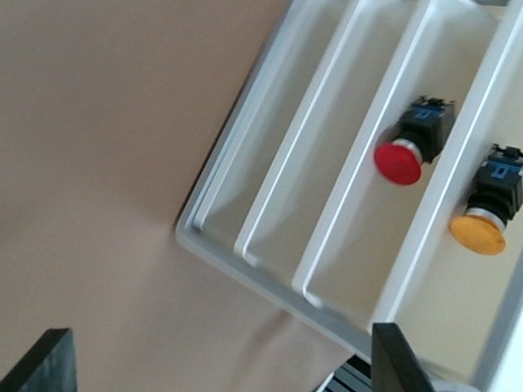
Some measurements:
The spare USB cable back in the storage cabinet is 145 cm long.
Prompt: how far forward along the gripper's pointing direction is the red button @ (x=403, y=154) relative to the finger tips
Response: 210 millimeters

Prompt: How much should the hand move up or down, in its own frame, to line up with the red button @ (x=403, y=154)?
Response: 38 millimeters up

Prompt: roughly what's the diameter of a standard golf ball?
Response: A standard golf ball is about 43 mm in diameter.

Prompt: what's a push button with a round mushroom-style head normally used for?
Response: It's pressed by hand to operate a control on a machine, such as stopping it.

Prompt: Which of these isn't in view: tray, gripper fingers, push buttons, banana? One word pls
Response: Banana

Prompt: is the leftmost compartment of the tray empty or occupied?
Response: Empty

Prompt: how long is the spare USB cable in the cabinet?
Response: The spare USB cable is 145 cm long.

